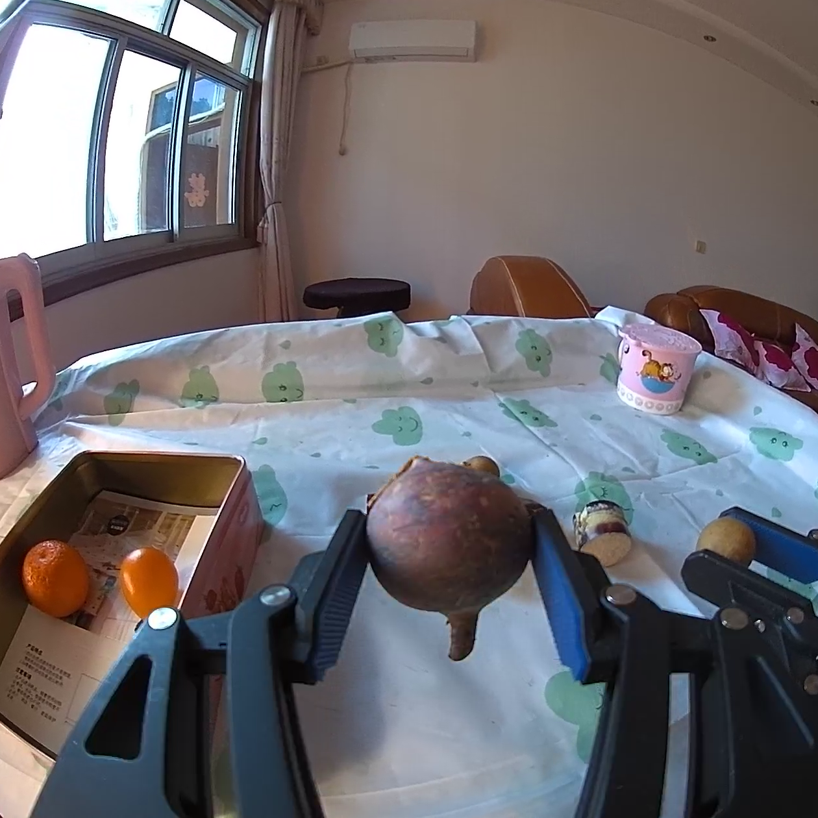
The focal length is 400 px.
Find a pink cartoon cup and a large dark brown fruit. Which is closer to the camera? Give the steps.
Pink cartoon cup: at (656, 356), depth ≈ 38.3 cm
Large dark brown fruit: at (450, 535), depth ≈ 9.5 cm
Comparison: 9.5 < 38.3
Answer: large dark brown fruit
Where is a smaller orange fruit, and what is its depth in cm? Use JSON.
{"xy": [147, 570], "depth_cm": 14.5}
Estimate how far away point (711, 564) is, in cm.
10.8
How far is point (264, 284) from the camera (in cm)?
207.8
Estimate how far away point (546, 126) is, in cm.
193.8
